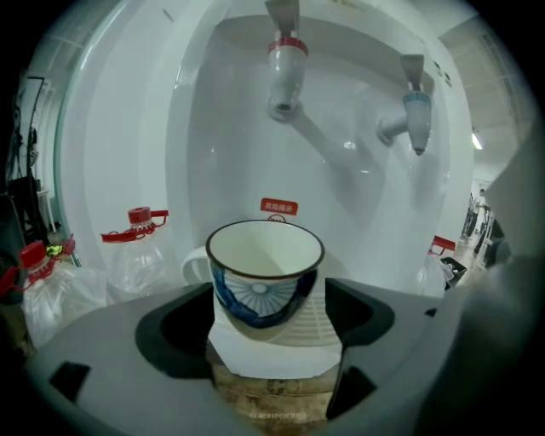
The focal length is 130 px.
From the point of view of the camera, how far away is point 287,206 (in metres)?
0.116

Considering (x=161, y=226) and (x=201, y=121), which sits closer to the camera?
(x=201, y=121)

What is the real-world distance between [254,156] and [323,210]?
7.9 centimetres

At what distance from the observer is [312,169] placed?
0.346 feet

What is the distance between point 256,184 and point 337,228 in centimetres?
8.9

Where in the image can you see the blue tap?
(415, 109)

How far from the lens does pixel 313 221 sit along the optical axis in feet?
0.391

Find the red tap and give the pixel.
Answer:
(287, 64)

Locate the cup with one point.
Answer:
[266, 271]

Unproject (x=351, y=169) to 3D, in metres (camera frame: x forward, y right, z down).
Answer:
(0.104, 0.072, -0.045)

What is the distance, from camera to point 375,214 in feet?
0.376

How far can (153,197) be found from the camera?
0.357 meters

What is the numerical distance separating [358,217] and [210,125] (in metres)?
0.159

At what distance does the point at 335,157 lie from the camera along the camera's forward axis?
0.102 metres

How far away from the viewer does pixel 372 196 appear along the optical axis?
11.0 cm

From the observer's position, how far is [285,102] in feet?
0.285

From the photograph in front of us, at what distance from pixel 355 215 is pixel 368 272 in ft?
0.274

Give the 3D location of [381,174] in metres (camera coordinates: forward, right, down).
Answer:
(0.103, 0.108, -0.044)

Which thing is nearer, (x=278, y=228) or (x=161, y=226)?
(x=278, y=228)

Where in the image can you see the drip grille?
(317, 322)

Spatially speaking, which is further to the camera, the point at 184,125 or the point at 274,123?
the point at 274,123
